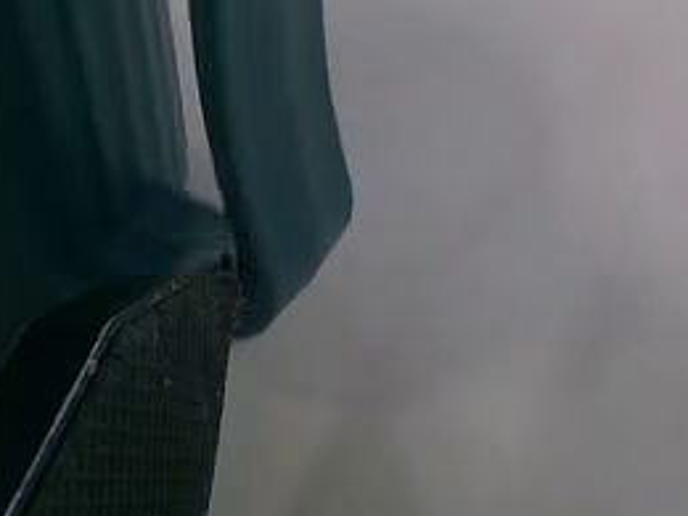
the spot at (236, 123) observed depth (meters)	0.093
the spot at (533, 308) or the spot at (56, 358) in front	spot at (56, 358)
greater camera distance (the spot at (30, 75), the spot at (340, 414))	spot at (340, 414)
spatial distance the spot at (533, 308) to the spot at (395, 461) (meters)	0.027
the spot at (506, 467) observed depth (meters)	0.114
